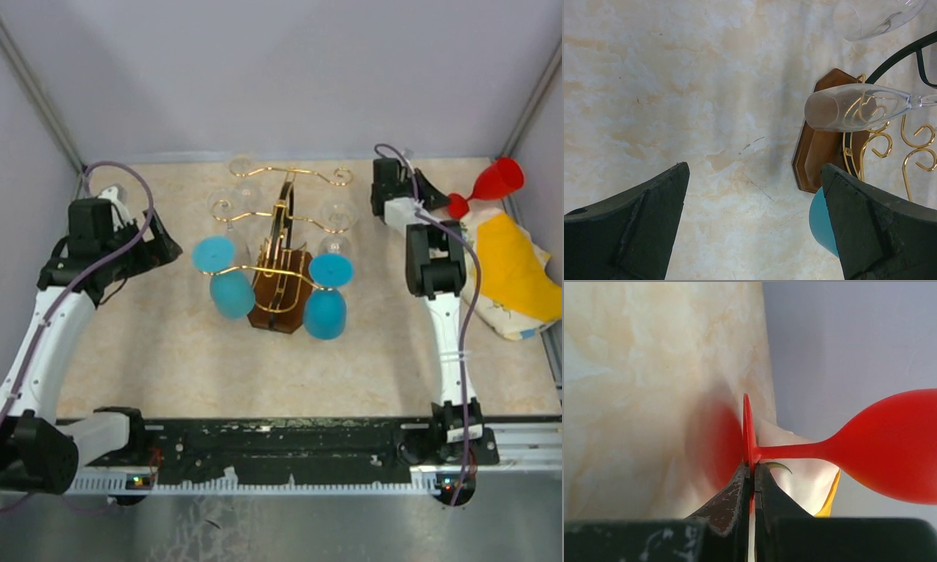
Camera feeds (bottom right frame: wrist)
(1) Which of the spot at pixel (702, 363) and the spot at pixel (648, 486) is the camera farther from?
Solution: The spot at pixel (702, 363).
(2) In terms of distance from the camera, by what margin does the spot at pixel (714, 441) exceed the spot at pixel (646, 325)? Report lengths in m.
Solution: ~0.053 m.
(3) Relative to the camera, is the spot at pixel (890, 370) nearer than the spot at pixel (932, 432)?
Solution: No.
